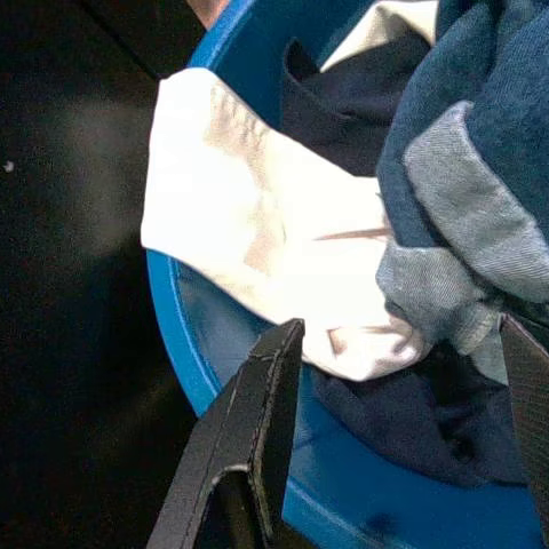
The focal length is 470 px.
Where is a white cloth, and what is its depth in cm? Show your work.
Pixel: (281, 228)
Edges: (236, 299), (330, 164)
Size in pixels = √((330 − 236)² + (299 − 164)²) = 165 px
Physical size ≈ 8.2 cm
Distance from the camera = focal length × physical size ÷ size in pixels = 470 × 8.2 ÷ 165 = 23.4 cm
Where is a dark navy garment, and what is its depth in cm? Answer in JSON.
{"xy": [340, 109], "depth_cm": 23.7}
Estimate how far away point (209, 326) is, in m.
0.194
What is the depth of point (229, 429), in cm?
7.6
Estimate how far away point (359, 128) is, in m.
0.236
